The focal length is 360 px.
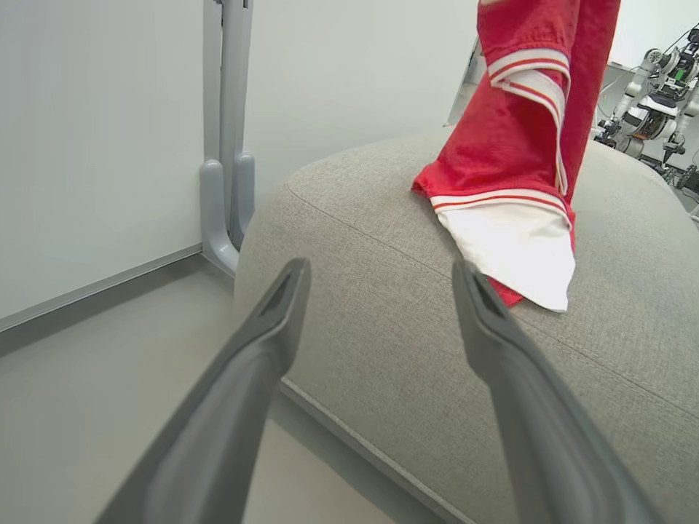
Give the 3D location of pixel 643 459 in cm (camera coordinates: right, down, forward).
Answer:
(21.0, 14.2, 23.8)

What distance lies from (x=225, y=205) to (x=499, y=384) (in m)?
0.667

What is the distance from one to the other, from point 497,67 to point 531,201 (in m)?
0.117

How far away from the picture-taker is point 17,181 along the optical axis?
1.320 ft

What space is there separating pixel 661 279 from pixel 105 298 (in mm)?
769

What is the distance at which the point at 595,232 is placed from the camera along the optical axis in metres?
0.365

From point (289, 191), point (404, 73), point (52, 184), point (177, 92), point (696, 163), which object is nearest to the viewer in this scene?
point (289, 191)

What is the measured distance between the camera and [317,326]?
358 mm

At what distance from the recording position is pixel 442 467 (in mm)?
329

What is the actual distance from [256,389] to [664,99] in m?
2.960

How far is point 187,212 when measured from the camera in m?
0.613

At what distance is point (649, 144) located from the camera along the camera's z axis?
2230mm

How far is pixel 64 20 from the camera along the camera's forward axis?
1.182ft

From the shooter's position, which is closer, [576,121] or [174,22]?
[576,121]

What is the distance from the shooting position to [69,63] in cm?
38.3

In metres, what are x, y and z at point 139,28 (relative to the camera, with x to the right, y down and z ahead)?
(-0.251, -0.280, 0.420)

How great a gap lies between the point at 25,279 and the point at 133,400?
206 millimetres

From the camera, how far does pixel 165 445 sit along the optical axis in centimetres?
5.7

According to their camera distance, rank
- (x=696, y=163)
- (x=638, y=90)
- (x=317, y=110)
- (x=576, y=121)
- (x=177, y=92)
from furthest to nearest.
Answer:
1. (x=696, y=163)
2. (x=638, y=90)
3. (x=317, y=110)
4. (x=177, y=92)
5. (x=576, y=121)

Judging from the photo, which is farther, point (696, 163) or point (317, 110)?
point (696, 163)

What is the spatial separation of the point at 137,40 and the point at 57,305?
37.1 centimetres

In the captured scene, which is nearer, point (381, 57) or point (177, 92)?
point (177, 92)

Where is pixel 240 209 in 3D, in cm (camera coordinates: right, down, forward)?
(-20.5, -10.2, 69.0)
